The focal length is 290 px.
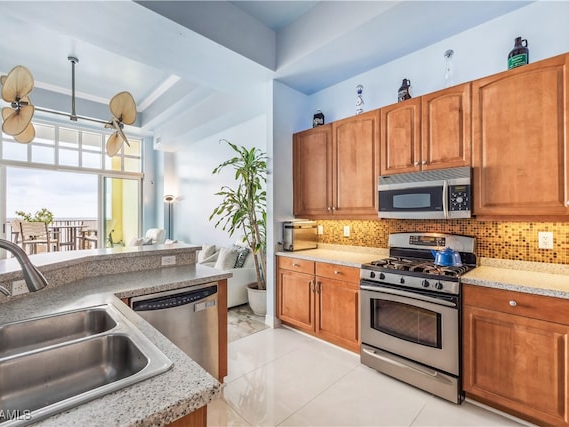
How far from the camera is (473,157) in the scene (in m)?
2.22

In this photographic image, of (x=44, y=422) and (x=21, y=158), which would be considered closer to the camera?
(x=44, y=422)

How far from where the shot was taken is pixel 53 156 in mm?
5864

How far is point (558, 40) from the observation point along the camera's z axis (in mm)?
2122

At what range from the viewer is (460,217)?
2231 mm

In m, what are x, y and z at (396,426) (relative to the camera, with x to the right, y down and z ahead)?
(0.70, 1.34, 1.81)

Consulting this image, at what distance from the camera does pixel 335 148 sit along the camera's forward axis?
10.3ft

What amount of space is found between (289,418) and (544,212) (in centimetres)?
216

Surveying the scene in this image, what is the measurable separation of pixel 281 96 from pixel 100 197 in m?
5.20

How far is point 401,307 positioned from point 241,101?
3.33m

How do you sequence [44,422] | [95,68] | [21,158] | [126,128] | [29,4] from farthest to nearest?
[126,128] → [21,158] → [95,68] → [29,4] → [44,422]

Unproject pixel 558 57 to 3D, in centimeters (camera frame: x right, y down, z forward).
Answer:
(176, -100, 186)

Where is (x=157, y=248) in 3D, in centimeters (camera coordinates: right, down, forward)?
(-102, 28, 230)

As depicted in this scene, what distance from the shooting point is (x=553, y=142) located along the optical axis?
1884 mm

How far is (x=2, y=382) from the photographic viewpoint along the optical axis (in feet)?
2.86

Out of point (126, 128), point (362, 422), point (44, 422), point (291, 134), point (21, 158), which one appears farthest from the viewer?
point (126, 128)

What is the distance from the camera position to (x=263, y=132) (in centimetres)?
457

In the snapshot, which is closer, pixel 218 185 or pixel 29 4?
pixel 29 4

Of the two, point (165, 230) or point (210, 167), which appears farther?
point (165, 230)

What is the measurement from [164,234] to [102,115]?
2.80 metres

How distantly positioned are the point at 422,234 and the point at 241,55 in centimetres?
246

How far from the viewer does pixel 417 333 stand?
218cm

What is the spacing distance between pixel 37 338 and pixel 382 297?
7.13ft
